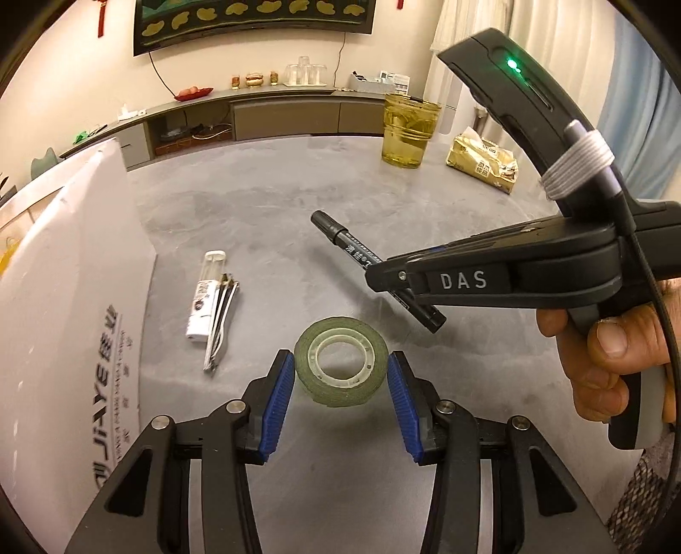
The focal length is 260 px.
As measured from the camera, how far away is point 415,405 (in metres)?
0.079

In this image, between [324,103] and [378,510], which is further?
[324,103]

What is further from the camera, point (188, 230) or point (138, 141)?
point (138, 141)

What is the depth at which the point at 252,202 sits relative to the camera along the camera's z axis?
26.7cm

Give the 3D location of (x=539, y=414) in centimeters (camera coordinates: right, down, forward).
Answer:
(15.0, 9.4, 13.8)

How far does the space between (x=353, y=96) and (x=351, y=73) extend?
36.8 cm

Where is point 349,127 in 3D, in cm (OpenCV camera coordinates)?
(5.2, -92.0, 128.9)

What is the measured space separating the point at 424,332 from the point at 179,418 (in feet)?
0.572

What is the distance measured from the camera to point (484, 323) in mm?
190

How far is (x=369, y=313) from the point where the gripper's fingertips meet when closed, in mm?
63

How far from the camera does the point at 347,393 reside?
0.379ft

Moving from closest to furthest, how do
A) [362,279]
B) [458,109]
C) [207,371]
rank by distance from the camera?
[207,371], [362,279], [458,109]

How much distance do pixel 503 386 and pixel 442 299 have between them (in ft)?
0.415

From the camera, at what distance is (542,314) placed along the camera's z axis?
0.093 metres

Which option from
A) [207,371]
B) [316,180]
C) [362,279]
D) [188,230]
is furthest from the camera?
[316,180]

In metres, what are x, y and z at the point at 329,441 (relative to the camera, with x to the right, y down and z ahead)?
(-0.006, 0.084, 0.127)

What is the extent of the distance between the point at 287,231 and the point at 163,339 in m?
0.145

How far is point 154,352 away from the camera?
14.6cm

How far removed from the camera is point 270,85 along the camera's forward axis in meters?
1.210

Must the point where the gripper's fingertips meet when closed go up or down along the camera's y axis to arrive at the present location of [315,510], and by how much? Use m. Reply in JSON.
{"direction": "down", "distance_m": 0.081}

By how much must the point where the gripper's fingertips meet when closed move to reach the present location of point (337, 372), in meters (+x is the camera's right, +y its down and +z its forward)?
(-0.001, 0.016, 0.024)

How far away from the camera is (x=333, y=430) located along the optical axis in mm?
132

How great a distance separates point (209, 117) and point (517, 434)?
182.4cm

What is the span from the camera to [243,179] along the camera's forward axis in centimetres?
30.2

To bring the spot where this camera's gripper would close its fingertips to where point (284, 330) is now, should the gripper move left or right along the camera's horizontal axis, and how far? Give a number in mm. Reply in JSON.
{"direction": "left", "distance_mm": 37}

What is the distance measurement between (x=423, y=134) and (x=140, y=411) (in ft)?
1.467

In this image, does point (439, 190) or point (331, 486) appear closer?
point (331, 486)
